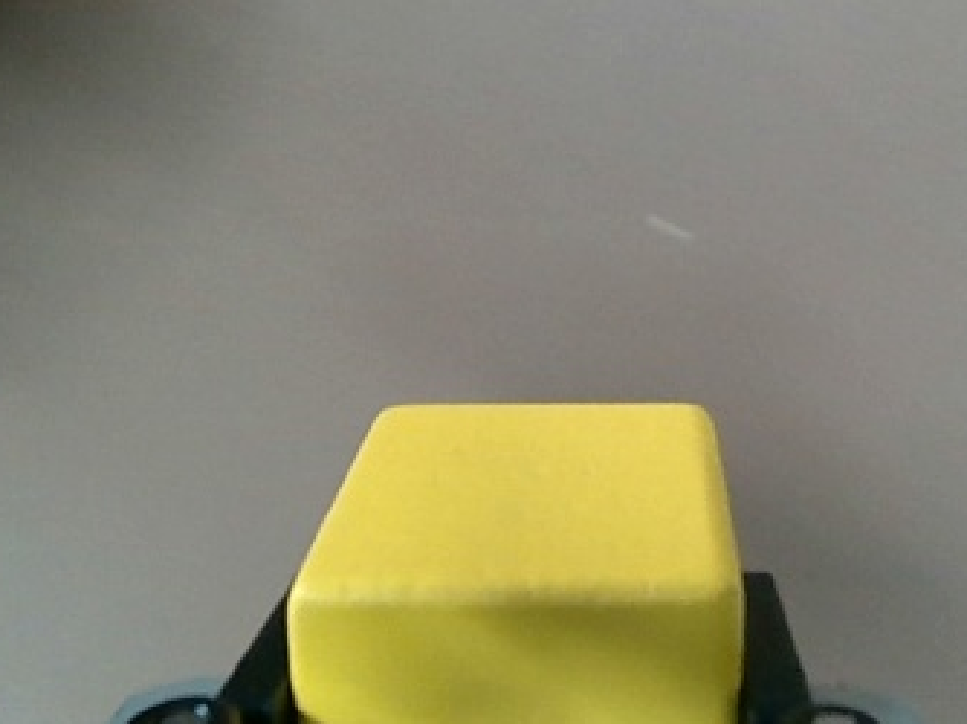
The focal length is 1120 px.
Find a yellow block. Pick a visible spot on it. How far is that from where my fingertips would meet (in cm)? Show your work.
Where the fingertips would meet: at (544, 632), depth ≈ 16.4 cm
Yellow block: at (516, 589), depth ≈ 12.2 cm
Ahead = object depth − fingertip depth = 12.2 − 16.4 = -4.2 cm
Right of the fingertips ≈ 0.0 cm
Down from the fingertips ≈ -2.0 cm
Distance = √(ahead² + right² + down²) = √((-4.2)² + 0.0² + (-2.0)²) = 4.7 cm
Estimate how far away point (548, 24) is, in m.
0.37
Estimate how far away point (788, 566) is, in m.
0.40
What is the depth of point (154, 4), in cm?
38.0
